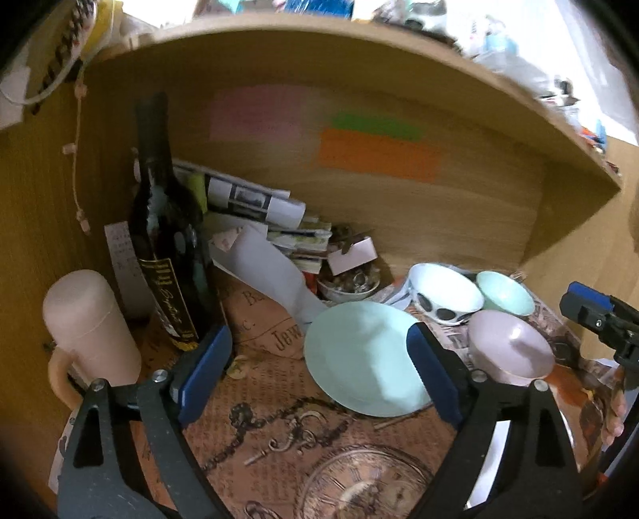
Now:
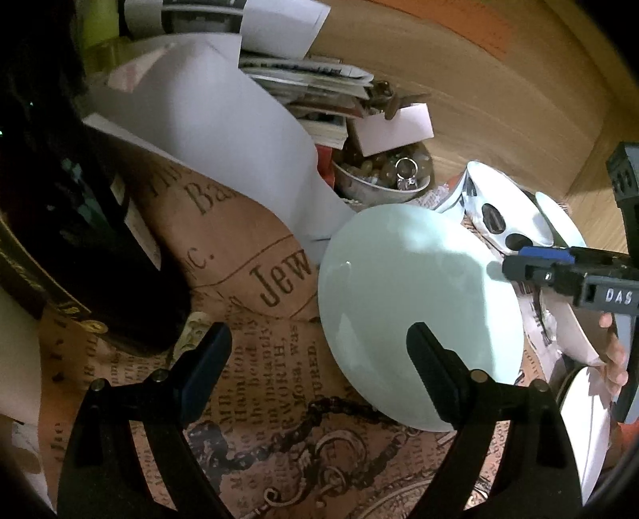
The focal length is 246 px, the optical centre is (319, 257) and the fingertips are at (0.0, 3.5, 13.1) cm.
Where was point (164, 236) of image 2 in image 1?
[230, 313]
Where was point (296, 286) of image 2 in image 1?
[293, 342]
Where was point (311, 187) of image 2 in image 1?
[302, 294]
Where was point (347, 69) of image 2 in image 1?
[317, 232]
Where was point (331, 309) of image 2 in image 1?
[310, 352]
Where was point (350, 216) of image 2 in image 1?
[324, 309]
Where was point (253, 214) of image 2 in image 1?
[274, 307]
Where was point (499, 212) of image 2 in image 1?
[426, 298]
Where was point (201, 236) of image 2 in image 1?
[249, 315]
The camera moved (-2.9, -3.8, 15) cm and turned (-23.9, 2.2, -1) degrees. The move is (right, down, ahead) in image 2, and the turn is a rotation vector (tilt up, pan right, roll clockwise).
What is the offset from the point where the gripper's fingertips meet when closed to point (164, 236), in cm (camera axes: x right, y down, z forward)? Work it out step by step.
In image 1: (230, 313)
Lens distortion: too large to triangulate
Estimated depth ≈ 11.3 cm
Right of the camera ≈ -8.3 cm
Down from the camera ≈ -1.2 cm
Offset = (right, down, depth) - fingertips = (-8.3, -1.2, 11.3) - (0.0, 3.5, 13.1) = (-8.3, -4.7, -1.8) cm
Between the fingers? no
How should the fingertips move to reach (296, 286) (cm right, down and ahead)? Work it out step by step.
In image 1: (293, 342)
Lens distortion: too large to triangulate
Estimated depth ≈ 13.7 cm
Right of the camera = (x - centre x) × depth / focal length = (296 - 319) × 13.7 / 246 = -1.3 cm
Down from the camera = (y - centre y) × depth / focal length = (286 - 257) × 13.7 / 246 = 1.6 cm
Offset = (right, down, depth) - fingertips = (-1.3, 1.6, 13.7) - (0.0, 3.5, 13.1) = (-1.3, -1.9, 0.6) cm
Between the fingers? maybe
